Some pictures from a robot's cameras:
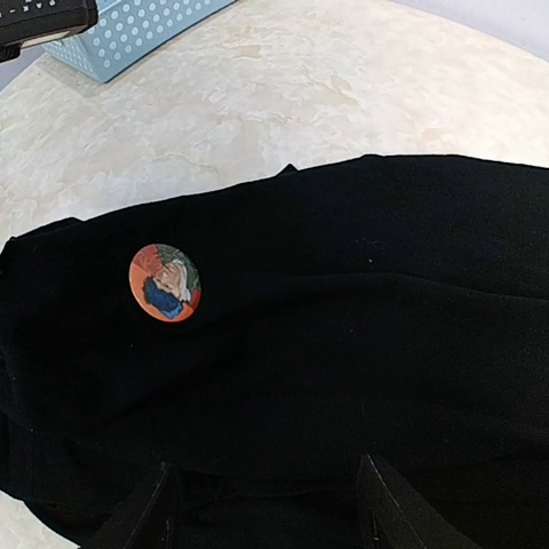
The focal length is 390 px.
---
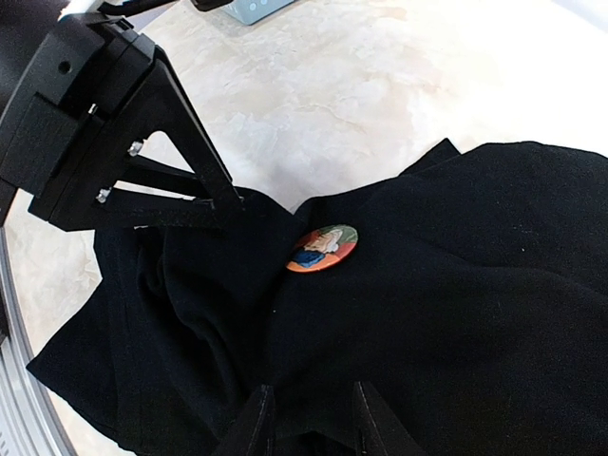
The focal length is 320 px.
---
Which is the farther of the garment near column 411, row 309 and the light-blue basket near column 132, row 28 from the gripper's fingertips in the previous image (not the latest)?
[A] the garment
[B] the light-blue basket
B

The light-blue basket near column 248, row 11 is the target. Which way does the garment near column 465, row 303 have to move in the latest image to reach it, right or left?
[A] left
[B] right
A

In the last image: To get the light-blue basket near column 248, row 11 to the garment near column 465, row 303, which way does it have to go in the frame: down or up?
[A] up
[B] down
B

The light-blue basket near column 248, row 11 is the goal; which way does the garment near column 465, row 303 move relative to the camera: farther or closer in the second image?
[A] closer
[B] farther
B

